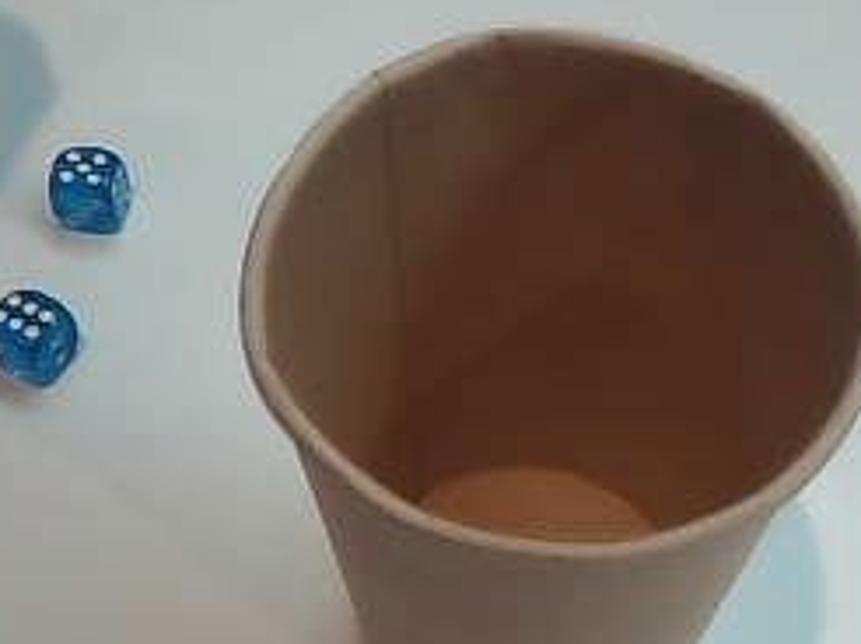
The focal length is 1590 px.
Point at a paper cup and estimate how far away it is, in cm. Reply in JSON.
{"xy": [561, 295], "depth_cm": 24.0}
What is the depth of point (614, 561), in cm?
16.9
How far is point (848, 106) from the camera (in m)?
0.333
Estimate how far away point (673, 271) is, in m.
0.226
